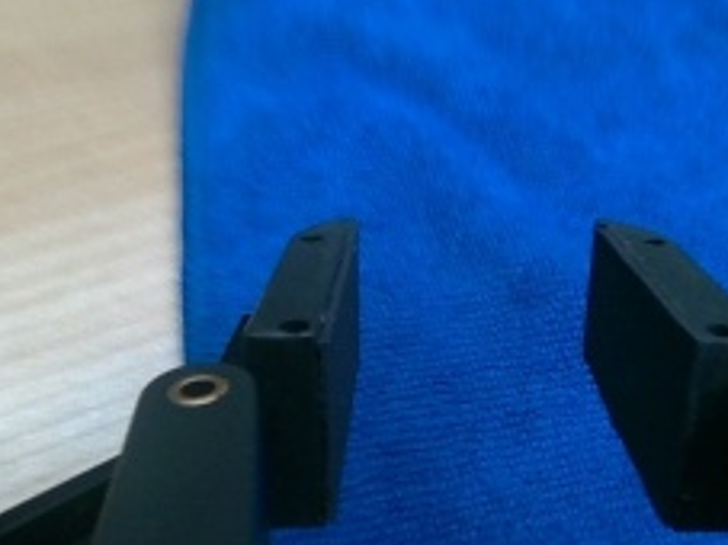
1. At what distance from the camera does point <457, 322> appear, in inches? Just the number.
6.2
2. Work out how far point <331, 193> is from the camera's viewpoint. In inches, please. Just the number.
6.9
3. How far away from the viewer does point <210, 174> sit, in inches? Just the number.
6.9
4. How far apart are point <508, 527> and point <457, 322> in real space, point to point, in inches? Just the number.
1.7
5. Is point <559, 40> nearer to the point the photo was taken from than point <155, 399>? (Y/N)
N
